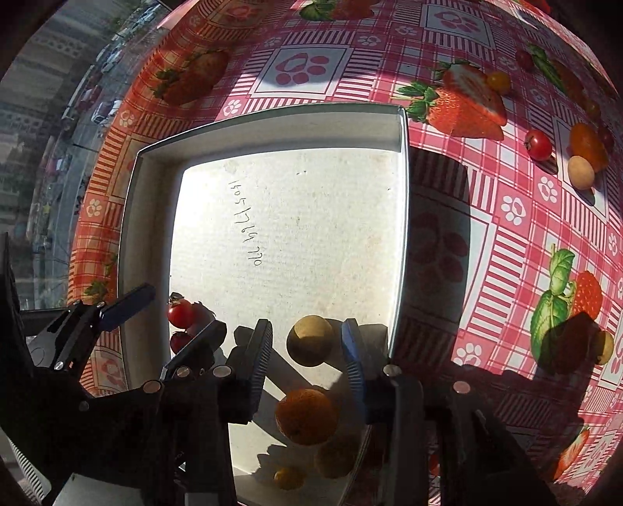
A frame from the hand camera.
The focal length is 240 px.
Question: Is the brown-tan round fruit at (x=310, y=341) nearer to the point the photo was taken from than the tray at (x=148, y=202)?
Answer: Yes

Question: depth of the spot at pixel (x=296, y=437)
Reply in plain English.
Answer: Looking through the camera, the spot at pixel (x=296, y=437) is about 10.9 cm away.

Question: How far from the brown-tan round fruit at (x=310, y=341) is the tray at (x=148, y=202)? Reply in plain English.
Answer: The distance from the tray at (x=148, y=202) to the brown-tan round fruit at (x=310, y=341) is 18.0 cm.

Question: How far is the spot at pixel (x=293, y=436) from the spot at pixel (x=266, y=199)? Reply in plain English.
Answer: The distance separating the spot at pixel (x=293, y=436) and the spot at pixel (x=266, y=199) is roughly 14.4 cm.

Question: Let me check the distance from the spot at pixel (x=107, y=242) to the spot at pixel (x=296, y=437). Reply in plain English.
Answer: The spot at pixel (x=296, y=437) lies at a distance from the spot at pixel (x=107, y=242) of about 24.3 cm.

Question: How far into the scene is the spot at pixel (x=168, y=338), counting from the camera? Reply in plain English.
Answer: In this image, the depth of the spot at pixel (x=168, y=338) is roughly 17.8 cm.

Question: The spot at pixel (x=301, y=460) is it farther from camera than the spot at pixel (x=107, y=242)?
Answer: No

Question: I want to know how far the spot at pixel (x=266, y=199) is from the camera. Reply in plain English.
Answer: From the viewpoint of this photo, the spot at pixel (x=266, y=199) is 14.8 cm away.

